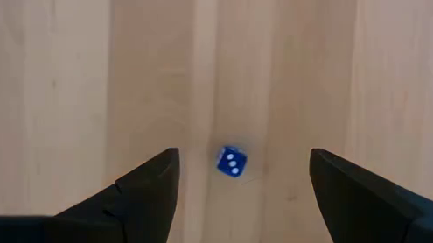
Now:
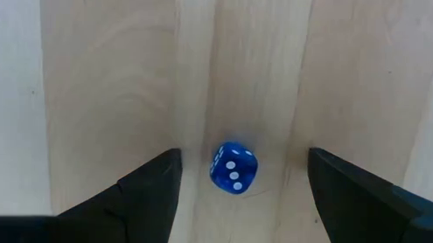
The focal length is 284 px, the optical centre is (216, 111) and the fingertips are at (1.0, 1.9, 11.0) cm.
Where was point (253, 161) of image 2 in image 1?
[244, 154]
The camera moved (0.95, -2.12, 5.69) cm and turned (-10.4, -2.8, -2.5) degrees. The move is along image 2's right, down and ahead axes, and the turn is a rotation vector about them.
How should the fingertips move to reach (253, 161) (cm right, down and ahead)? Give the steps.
Same point in image 1: (244, 154)
Lens distortion: small
With the camera's turn undone = (244, 154) rotated by (10.4, 2.8, 2.5) degrees = (257, 104)
Parallax in y = 104 - 161 = -57 px
Pixels from centre = 104 - 111 = -7 px
Depth = (focal length * move down - pixels from centre * move ahead) / parallax = (284 * (-2.12) - (-7) * 5.69) / (-57) = (-602.08 - (-39.83)) / (-57) = -562.25 / (-57) = 9.9 cm
Right of the camera = (x - centre x) * depth / focal length = (253 - 216) * 9.9 / 284 = 1.3 cm
Down from the camera = (y - centre y) * depth / focal length = (161 - 111) * 9.9 / 284 = 1.7 cm
From the fingertips = (right, down, depth) - fingertips = (1.3, 1.7, 9.9) - (1.0, 1.9, 11.0) = (0.3, -0.2, -1.1) cm
Would closing now pinch that exact spot? yes
